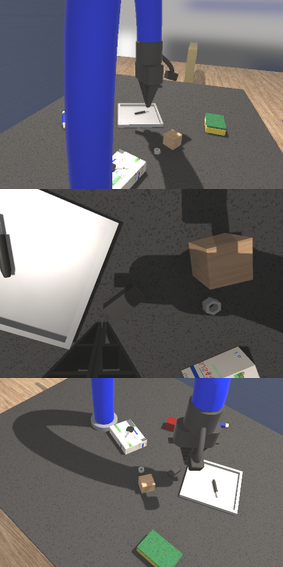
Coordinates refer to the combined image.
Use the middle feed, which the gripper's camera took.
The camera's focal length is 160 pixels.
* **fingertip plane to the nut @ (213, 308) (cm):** 7.6
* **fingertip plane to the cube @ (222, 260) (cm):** 4.5
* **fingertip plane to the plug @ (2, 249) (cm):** 6.7
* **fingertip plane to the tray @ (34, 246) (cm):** 7.6
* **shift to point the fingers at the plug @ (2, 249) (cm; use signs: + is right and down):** (-9.7, -3.2)
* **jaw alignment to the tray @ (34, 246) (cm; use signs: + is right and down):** (-7.2, -3.2)
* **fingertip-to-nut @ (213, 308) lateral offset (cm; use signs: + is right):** 11.7
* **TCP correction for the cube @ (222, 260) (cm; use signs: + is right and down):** (9.3, -2.8)
